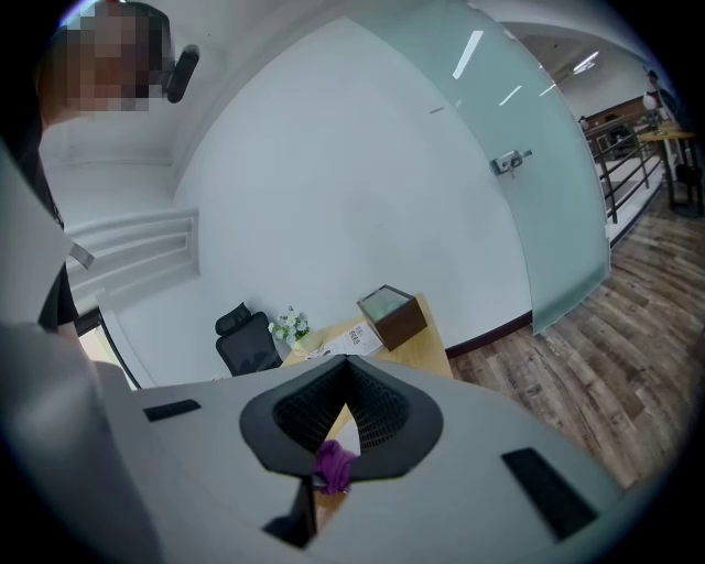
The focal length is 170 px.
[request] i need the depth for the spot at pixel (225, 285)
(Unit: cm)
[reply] ~133.3 cm
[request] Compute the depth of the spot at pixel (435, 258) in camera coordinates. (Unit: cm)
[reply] ~82.4 cm
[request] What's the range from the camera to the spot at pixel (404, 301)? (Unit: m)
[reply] ~0.419 m
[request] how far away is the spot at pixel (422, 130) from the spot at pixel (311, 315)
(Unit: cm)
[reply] ~129.8 cm
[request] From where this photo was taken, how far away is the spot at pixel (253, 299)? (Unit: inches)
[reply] ~49.8 in
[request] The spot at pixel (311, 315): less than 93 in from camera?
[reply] yes
